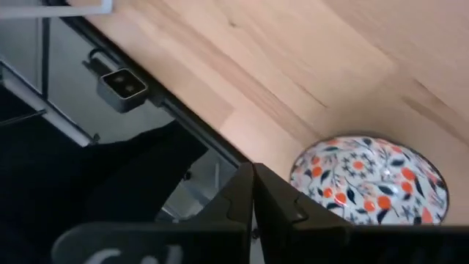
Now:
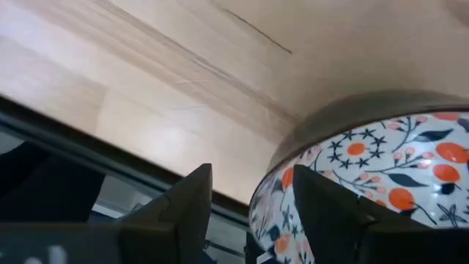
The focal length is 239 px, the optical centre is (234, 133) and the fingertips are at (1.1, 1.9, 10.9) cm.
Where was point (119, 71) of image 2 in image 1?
[244, 103]
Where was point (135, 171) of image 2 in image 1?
[227, 152]
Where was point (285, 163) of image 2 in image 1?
[314, 162]
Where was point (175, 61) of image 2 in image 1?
[273, 104]
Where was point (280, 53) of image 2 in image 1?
[322, 107]
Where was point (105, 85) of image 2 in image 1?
[234, 107]
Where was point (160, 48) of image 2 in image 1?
[268, 97]
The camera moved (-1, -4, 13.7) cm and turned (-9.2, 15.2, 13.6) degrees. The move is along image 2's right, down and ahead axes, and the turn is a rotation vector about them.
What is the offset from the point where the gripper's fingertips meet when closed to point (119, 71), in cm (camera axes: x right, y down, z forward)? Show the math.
In image 1: (244, 103)
Lens distortion: small
With the camera's turn undone = (244, 103) rotated by (9.2, -15.2, -13.6) degrees = (167, 68)
Disparity in x = 167 - 119 = 48 px
Pixels from centre = 167 - 234 = -67 px
Depth = (focal length × move right - pixels from centre × move ahead) / disparity = (239 × (-1) - (-67) × 13.7) / 48 = (-239 - (-917.9)) / 48 = 678.9 / 48 = 14.1 cm
Right of the camera = (x - centre x) × depth / focal length = (119 - 234) × 14.1 / 239 = -6.8 cm
Down from the camera = (y - centre y) × depth / focal length = (71 - 133) × 14.1 / 239 = -3.7 cm
From the fingertips = (right, down, depth) - fingertips = (-6.8, -3.7, 14.1) - (1.1, 1.9, 10.9) = (-7.9, -5.6, 3.2) cm
Between the fingers? no
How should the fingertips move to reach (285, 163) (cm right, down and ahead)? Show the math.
In image 1: (314, 162)
Lens distortion: small
With the camera's turn undone = (314, 162) rotated by (9.2, -15.2, -13.6) degrees = (248, 112)
Disparity in y = 112 - 163 = -51 px
Pixels from centre = 112 - 133 = -21 px
Depth = (focal length × move down - pixels from centre × move ahead) / disparity = (239 × (-4) - (-21) × 13.7) / (-51) = (-956 - (-287.7)) / (-51) = -668.3 / (-51) = 13.1 cm
Right of the camera = (x - centre x) × depth / focal length = (285 - 234) × 13.1 / 239 = 2.8 cm
Down from the camera = (y - centre y) × depth / focal length = (163 - 133) × 13.1 / 239 = 1.6 cm
From the fingertips = (right, down, depth) - fingertips = (2.8, 1.6, 13.1) - (1.1, 1.9, 10.9) = (1.7, -0.3, 2.2) cm
Between the fingers? no
